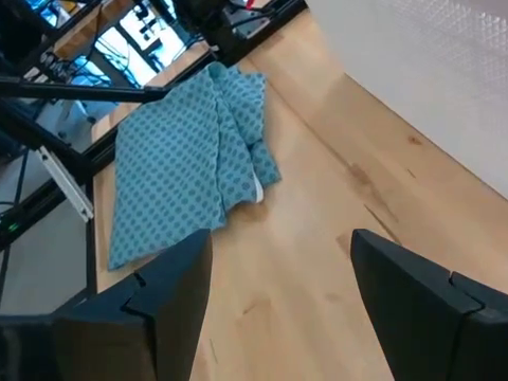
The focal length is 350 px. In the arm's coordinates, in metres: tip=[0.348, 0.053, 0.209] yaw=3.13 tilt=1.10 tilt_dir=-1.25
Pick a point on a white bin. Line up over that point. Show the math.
White bin: pixel (478, 67)
Spot straight below the gripper: (427, 363)
Offset right in the image: about 0.090 m
Offset up in the image: about 0.119 m
Image right, in the arm's axes = (cos(yaw), sin(yaw)) = (cos(3.13), sin(3.13)) = (-1.000, 0.012)
Image up, in the arm's axes = (-sin(yaw), cos(yaw)) = (-0.012, -1.000)
Move = offset right * image right + offset up * image up = 0.090 * (-1.000, 0.012) + 0.119 * (-0.012, -1.000) = (-0.091, -0.118) m
New position = tip + move = (0.348, 0.053) + (-0.091, -0.118) = (0.257, -0.065) m
Length of the move = sqrt((-0.091)^2 + (-0.118)^2) = 0.149 m
Already lined up (within 0.02 m)? 0.149 >= 0.02, so no
